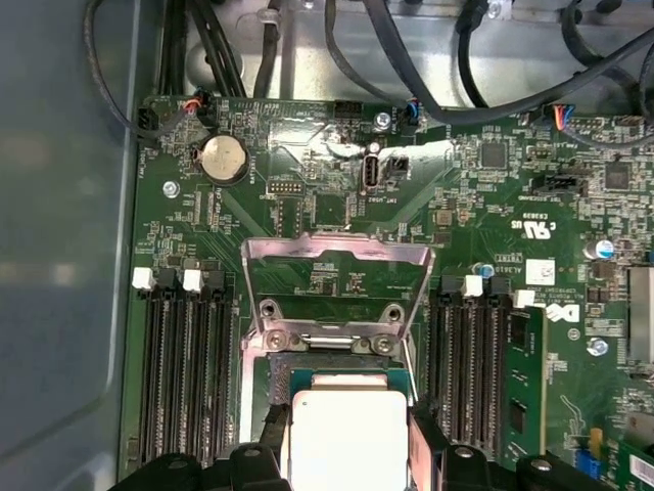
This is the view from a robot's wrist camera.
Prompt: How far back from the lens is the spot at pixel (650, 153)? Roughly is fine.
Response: Close to 7in.

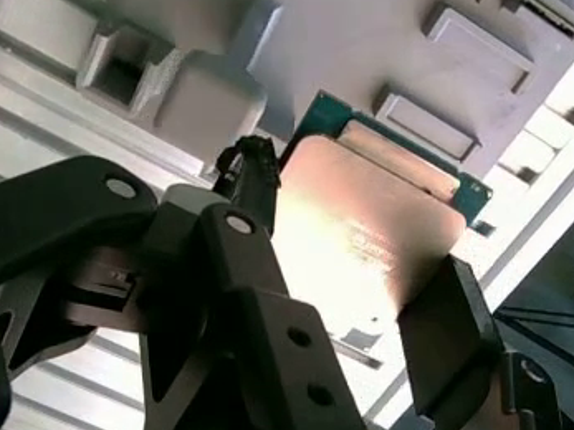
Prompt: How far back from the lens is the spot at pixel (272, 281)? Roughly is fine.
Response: Close to 4in.

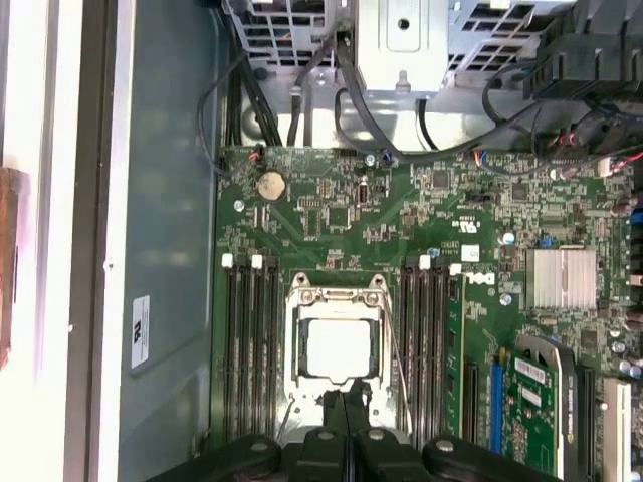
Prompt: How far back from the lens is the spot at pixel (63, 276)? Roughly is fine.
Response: Close to 12in.

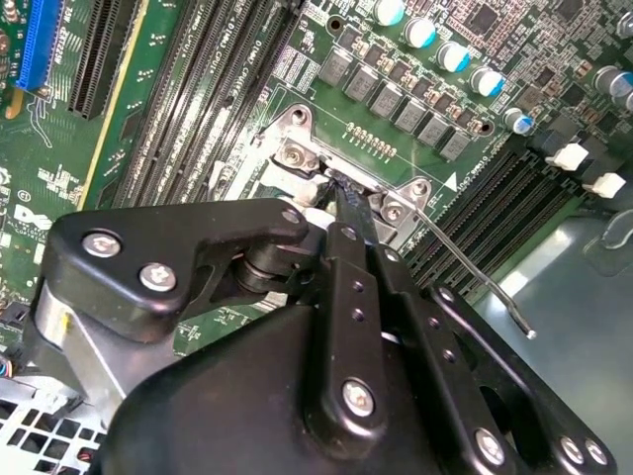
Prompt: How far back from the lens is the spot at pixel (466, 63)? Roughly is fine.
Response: Close to 5in.

